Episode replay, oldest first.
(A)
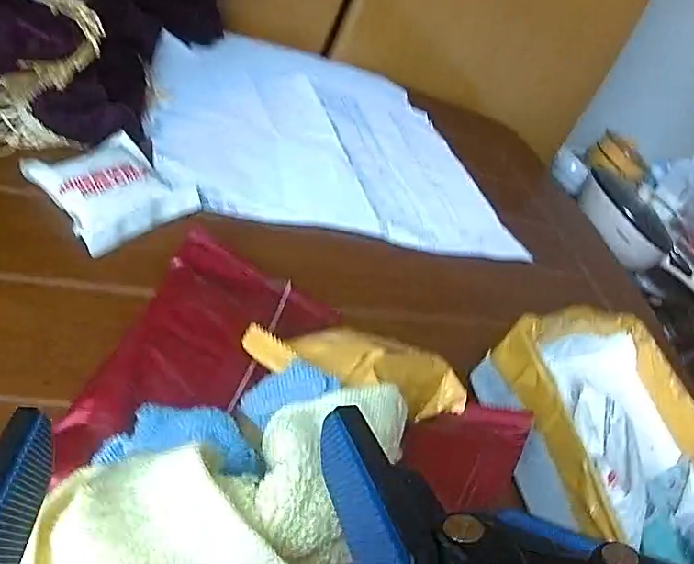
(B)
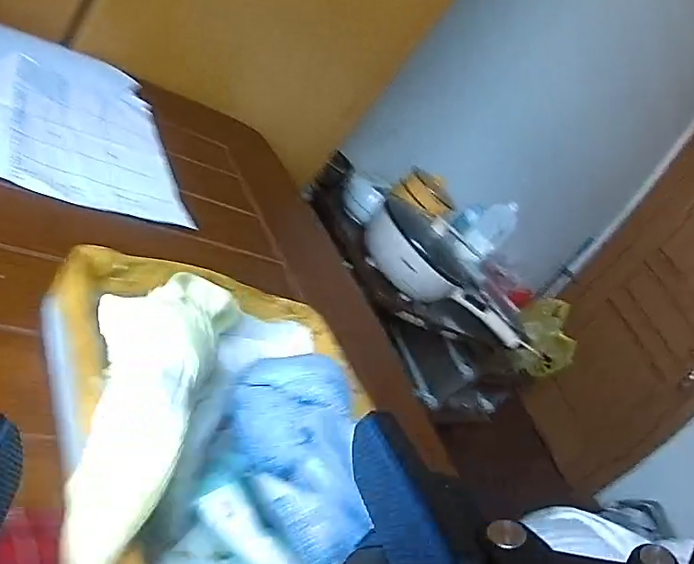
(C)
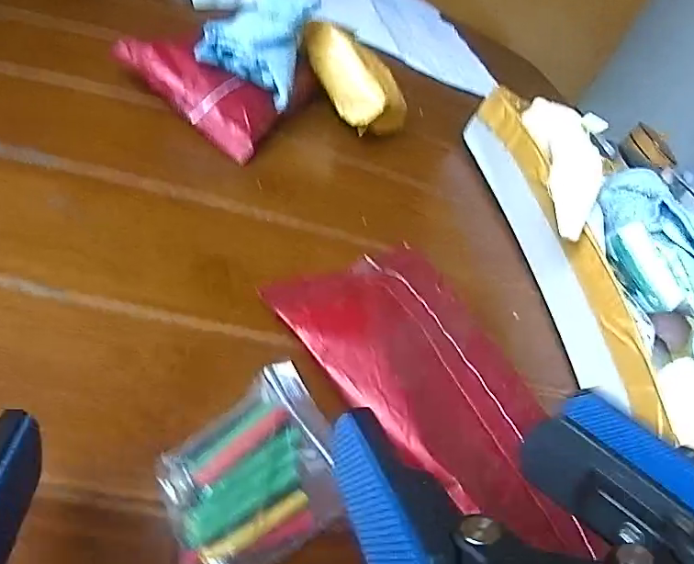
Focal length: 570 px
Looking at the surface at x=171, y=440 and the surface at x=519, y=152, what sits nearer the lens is the surface at x=171, y=440.
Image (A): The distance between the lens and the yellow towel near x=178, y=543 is 10.9 cm.
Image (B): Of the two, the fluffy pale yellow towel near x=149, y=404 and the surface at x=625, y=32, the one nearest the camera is the fluffy pale yellow towel near x=149, y=404.
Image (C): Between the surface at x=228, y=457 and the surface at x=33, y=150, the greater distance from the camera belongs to the surface at x=33, y=150.
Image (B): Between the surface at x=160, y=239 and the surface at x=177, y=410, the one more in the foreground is the surface at x=177, y=410.
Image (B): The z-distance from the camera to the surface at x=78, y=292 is 23.2 cm.
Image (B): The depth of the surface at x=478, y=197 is 208.3 cm.
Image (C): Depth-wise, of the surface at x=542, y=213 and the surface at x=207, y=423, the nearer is the surface at x=207, y=423.
